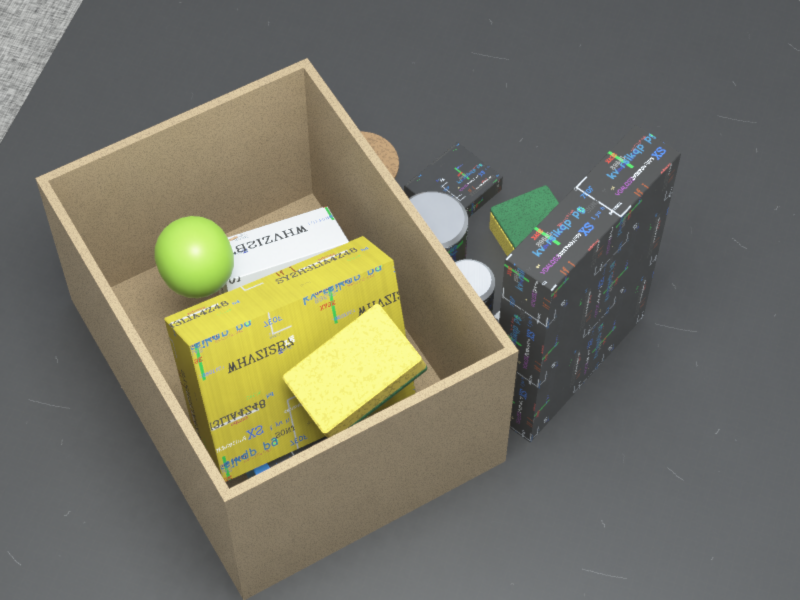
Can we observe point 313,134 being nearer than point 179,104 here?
Yes

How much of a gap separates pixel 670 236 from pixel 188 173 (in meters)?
0.535

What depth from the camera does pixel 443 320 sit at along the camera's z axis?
1.698 meters

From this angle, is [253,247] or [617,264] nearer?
[617,264]

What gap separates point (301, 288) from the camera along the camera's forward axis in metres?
1.620

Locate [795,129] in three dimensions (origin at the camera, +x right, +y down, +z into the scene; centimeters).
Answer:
(45.5, -19.6, 198.0)

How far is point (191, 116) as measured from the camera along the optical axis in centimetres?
171.0

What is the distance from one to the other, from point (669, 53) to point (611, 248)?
0.524 meters

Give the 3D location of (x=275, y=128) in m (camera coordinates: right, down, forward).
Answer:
(-0.130, -0.179, 1.797)

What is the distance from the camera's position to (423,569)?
1.689 m

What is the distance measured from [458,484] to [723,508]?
0.266 m

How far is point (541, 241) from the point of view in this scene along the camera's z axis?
1.545 meters

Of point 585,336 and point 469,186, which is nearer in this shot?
point 585,336

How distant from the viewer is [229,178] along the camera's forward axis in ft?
5.978

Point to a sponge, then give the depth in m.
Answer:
(355, 372), 1.598 m

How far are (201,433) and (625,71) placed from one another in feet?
2.330

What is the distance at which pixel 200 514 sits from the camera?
5.499 ft

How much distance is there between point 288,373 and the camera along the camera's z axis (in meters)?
1.614
